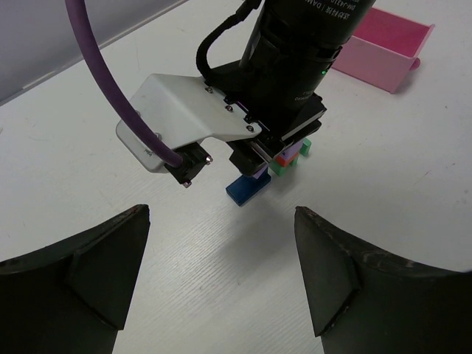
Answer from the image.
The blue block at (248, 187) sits 252 mm from the gripper's fingertips.
